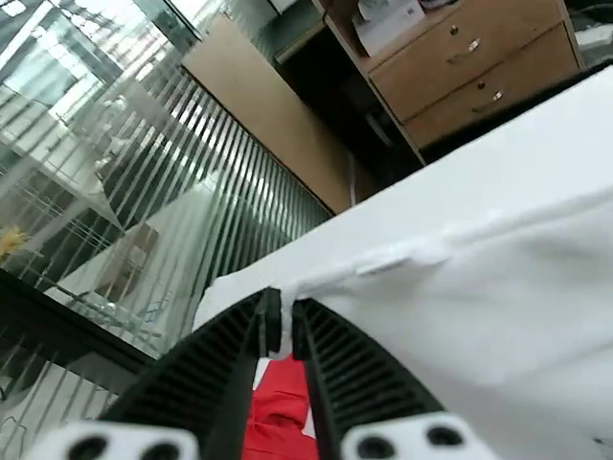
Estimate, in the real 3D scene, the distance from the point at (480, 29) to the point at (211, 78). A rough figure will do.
The real-world distance between the point at (480, 29) and the point at (211, 78) is approximately 87 centimeters.

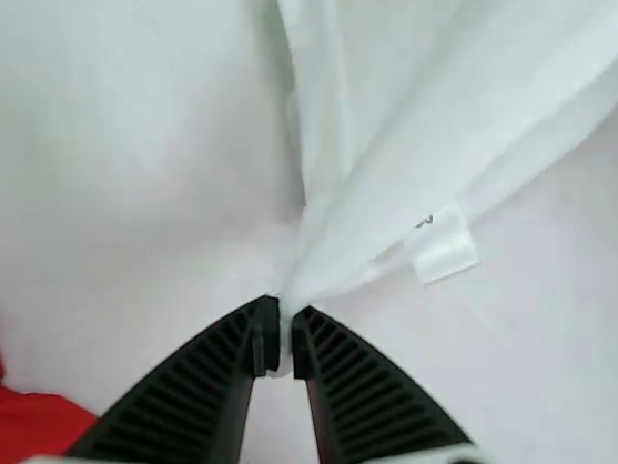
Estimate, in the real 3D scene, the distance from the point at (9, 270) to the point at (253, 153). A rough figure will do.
The real-world distance between the point at (9, 270) and the point at (253, 153) is approximately 14 centimeters.

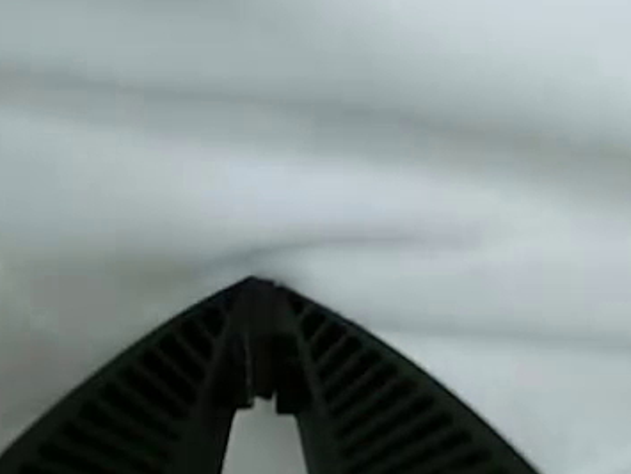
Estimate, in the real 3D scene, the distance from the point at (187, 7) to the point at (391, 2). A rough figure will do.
The real-world distance between the point at (187, 7) and the point at (391, 2) is approximately 3 centimeters.

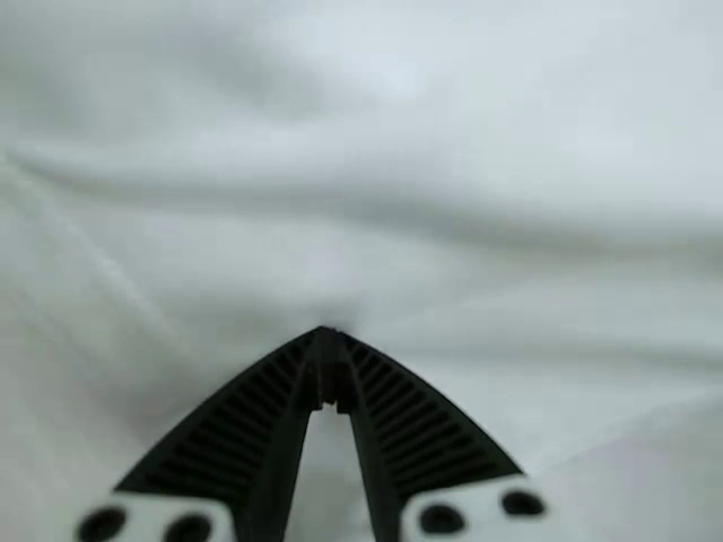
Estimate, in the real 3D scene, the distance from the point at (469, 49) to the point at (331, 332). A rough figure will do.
The real-world distance between the point at (469, 49) and the point at (331, 332) is approximately 8 centimeters.

